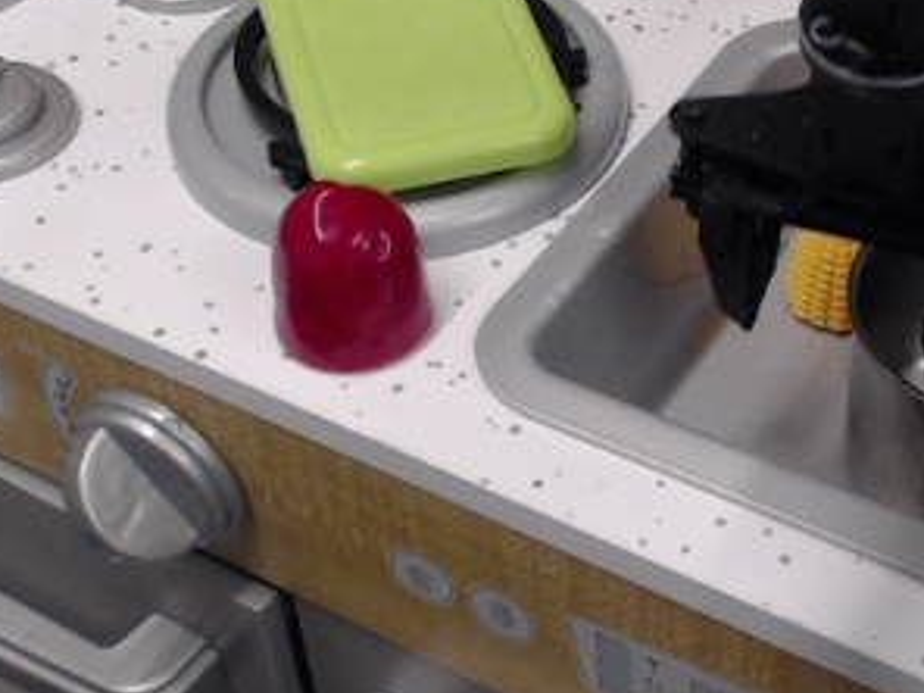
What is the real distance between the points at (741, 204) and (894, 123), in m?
0.055
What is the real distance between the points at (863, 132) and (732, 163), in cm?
4.6
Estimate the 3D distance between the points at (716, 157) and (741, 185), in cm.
1.0
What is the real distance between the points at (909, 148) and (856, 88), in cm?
2.9
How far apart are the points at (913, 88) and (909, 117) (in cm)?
1.6
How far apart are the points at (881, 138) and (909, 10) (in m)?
0.045
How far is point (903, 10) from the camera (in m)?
0.421
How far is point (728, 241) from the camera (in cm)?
49.9
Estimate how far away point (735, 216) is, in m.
0.490
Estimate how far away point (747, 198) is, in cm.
49.4
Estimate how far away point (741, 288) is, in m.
0.514
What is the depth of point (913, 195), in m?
0.471
